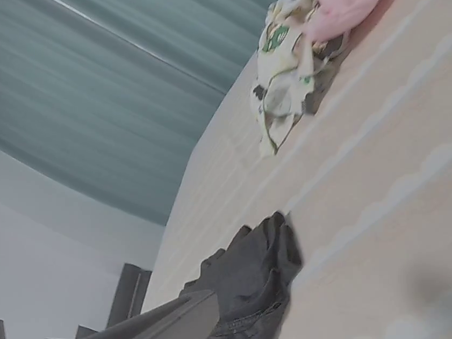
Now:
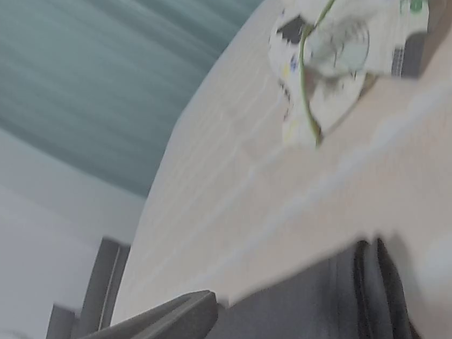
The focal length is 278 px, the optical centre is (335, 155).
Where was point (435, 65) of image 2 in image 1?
[321, 106]
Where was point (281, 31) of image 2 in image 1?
[254, 91]
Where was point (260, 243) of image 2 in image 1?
[247, 210]
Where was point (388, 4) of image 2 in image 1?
[294, 81]
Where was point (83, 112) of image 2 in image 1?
[103, 147]
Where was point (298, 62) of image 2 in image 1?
[262, 109]
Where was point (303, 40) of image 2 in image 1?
[263, 98]
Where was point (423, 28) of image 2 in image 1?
[311, 90]
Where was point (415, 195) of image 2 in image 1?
[303, 168]
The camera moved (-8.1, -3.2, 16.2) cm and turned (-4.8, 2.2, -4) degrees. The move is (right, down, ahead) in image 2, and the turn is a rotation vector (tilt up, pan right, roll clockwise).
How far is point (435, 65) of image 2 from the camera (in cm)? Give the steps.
In image 1: (321, 106)
Lens distortion: too large to triangulate
Depth ≈ 15.1 cm
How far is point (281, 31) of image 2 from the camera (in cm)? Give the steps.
In image 1: (254, 91)
Lens distortion: too large to triangulate
Depth ≈ 22.1 cm
